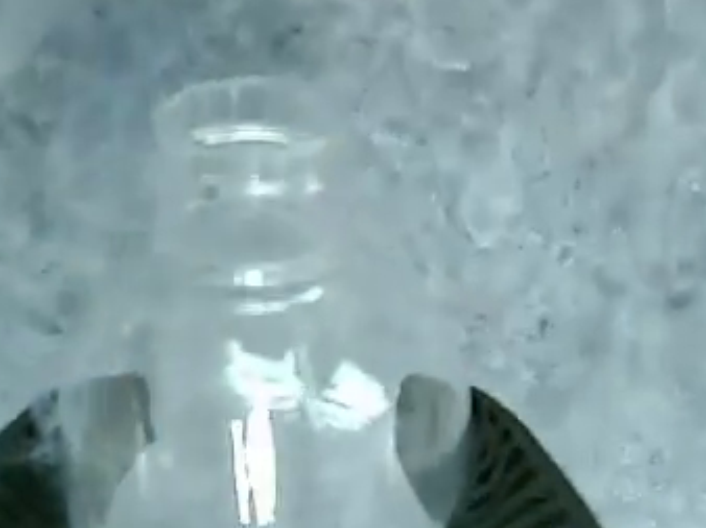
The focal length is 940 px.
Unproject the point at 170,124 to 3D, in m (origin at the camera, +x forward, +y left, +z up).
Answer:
(0.143, 0.028, 0.022)

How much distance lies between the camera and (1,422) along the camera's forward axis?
0.154 meters

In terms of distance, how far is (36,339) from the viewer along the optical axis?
5.93 inches

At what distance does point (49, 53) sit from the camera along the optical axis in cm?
13.9

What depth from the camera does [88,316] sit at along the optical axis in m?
0.151

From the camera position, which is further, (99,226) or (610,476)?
(610,476)

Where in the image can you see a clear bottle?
[241, 261]

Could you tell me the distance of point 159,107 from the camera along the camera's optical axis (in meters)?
0.143

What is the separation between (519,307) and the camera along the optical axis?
0.533 feet

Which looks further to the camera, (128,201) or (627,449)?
(627,449)

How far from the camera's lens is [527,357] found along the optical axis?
16.5cm

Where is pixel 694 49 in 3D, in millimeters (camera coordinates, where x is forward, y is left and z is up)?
(155, -55, 35)

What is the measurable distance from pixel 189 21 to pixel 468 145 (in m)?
0.049

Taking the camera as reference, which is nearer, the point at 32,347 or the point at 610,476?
the point at 32,347

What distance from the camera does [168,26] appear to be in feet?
0.461

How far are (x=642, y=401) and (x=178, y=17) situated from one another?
104mm

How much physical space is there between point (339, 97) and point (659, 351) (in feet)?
0.239
